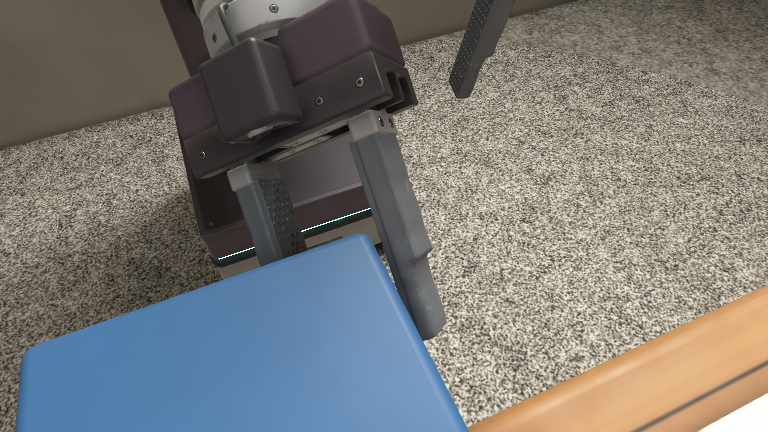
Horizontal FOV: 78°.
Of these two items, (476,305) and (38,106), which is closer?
(476,305)

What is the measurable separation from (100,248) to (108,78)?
0.552 metres

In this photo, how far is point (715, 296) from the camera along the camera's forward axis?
103.0 cm

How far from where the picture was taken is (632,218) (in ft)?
3.860

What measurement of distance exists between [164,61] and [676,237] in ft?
4.886

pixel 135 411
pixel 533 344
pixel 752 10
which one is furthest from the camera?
pixel 752 10

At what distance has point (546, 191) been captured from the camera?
4.081ft

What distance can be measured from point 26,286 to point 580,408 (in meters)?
1.292

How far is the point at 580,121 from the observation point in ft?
4.662

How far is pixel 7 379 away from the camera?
3.154ft

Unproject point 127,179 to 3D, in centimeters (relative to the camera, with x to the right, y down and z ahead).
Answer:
(-71.7, -10.2, 132.4)

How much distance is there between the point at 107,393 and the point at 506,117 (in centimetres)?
141.2

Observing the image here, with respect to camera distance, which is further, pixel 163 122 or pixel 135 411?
pixel 163 122

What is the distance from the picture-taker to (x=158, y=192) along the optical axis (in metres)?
1.287

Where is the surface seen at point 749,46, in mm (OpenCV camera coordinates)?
(1273, -591, 1650)

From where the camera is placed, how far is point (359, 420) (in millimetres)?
154

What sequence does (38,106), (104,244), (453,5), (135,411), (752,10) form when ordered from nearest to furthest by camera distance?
(135,411), (104,244), (38,106), (453,5), (752,10)

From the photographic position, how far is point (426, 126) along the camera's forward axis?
1.429 meters

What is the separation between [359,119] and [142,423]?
5.62 inches

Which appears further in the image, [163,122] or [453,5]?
[453,5]

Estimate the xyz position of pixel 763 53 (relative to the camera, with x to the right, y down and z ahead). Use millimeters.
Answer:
(1298, -556, 1620)

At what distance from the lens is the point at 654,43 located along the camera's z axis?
5.517 feet

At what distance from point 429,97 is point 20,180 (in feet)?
3.997
